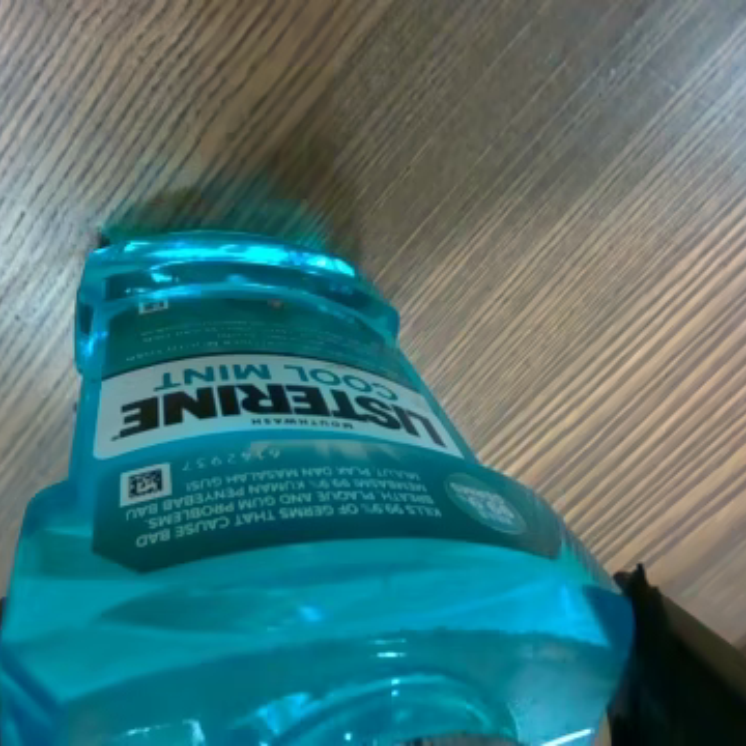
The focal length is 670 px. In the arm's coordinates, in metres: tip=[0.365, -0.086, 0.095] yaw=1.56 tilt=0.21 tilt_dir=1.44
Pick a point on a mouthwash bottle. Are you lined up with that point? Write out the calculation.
Mouthwash bottle: pixel (299, 583)
Going straight down, the gripper lands at: (250, 317)
Error right in the picture ≈ -0.006 m (measured in the arm's xy plane; from this camera angle, the point appears right of the landing spot)
Error up in the picture ≈ 0.024 m (measured in the arm's xy plane; from this camera angle, the point appears below the landing spot)
Picture right, in the arm's axes = (cos(yaw), sin(yaw)) = (cos(1.56), sin(1.56)) = (0.011, 1.000)
Picture up, in the arm's axes = (-sin(yaw), cos(yaw)) = (-1.000, 0.011)
Move = error right × picture right + error up × picture up = -0.006 × (0.011, 1.000) + 0.024 × (-1.000, 0.011) = (-0.024, -0.006) m
New position = tip + move = (0.365, -0.086) + (-0.024, -0.006) = (0.341, -0.092) m
Distance to move = √((-0.024)² + (-0.006)²) = 0.025 m
Lined up (within 0.02 m)? 0.025 ≥ 0.02, so no
